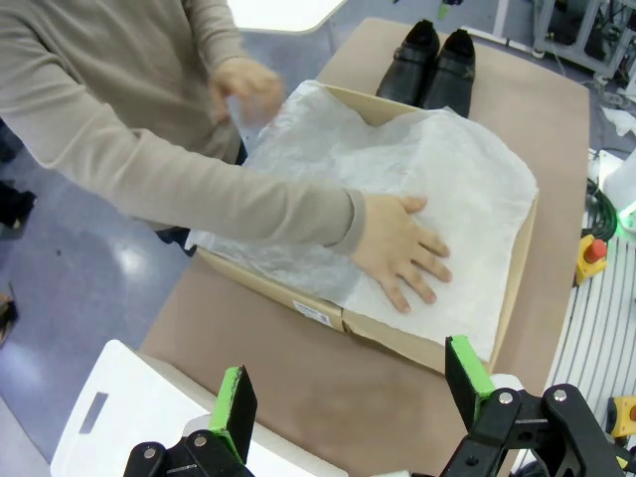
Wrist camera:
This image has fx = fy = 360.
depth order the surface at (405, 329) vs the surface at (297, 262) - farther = surface at (297, 262)
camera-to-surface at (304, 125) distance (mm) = 513
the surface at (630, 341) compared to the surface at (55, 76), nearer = surface at (55, 76)
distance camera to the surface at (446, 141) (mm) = 428
